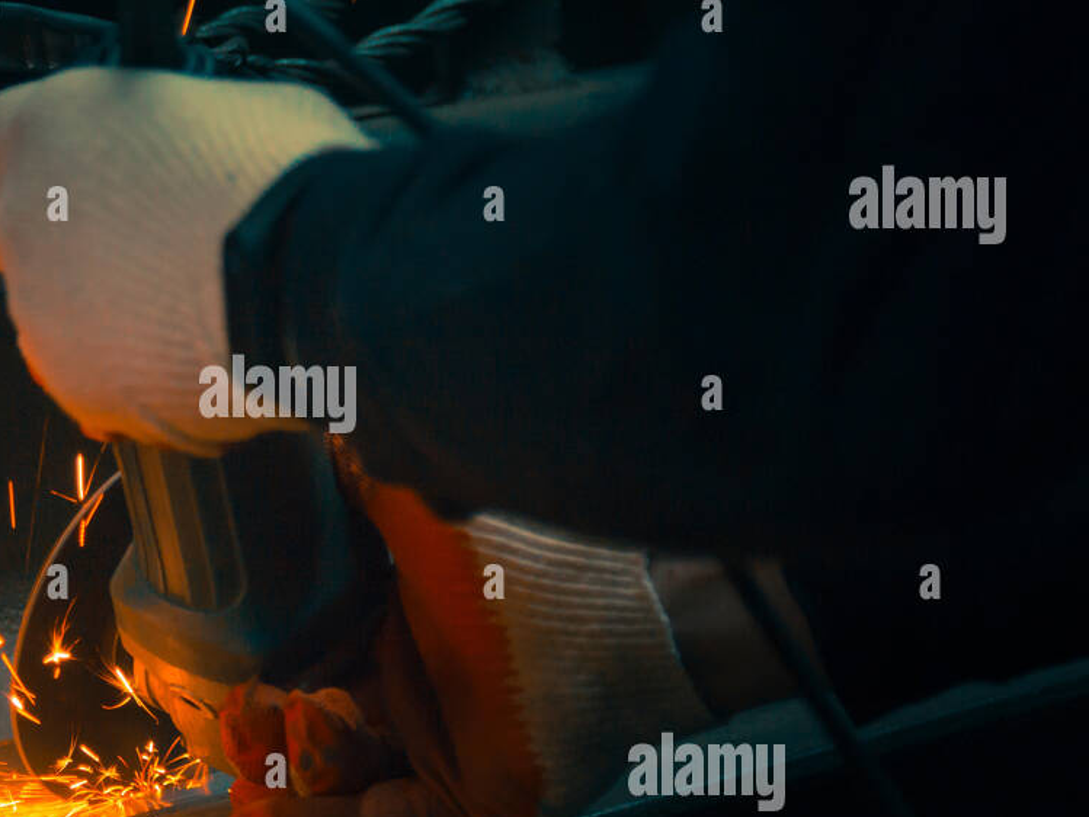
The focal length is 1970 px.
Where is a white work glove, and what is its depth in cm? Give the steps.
Position in the image: (133, 233)
Opposite edges: (99, 438), (163, 74)
Size in the image = sqrt((163 - 99)^2 + (438 - 74)^2) = 370 px
True size ≈ 9.7 cm
Depth = focal length * true size / size in the image = 1970 * 9.7 / 370 = 51.6 cm
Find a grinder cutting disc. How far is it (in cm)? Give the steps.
Position in the image: (90, 646)
Opposite edges: (53, 774), (99, 486)
Size in the image = sqrt((99 - 53)^2 + (774 - 486)^2) = 292 px
True size ≈ 11.3 cm
Depth = focal length * true size / size in the image = 1970 * 11.3 / 292 = 76.2 cm
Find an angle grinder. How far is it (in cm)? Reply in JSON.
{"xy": [188, 515], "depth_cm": 64.4}
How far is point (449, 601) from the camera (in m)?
0.628
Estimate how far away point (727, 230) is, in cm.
41.1
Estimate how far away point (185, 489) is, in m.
0.639
